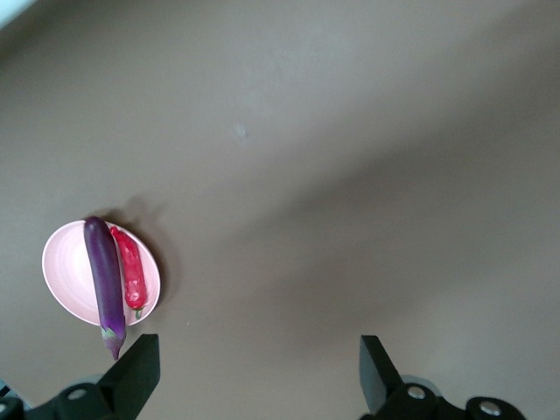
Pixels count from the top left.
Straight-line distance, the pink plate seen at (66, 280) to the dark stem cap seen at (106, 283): 11.6 cm.
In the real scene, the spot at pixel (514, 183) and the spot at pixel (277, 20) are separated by 39.5 cm, point to point.
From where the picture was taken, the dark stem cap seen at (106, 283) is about 51.5 cm away.
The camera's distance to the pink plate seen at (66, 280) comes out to 57.3 cm.
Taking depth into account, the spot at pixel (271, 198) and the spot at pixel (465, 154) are 28.1 cm apart.
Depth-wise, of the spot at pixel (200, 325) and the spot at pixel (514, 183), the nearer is the spot at pixel (514, 183).
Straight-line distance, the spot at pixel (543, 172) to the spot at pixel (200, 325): 58.3 cm.
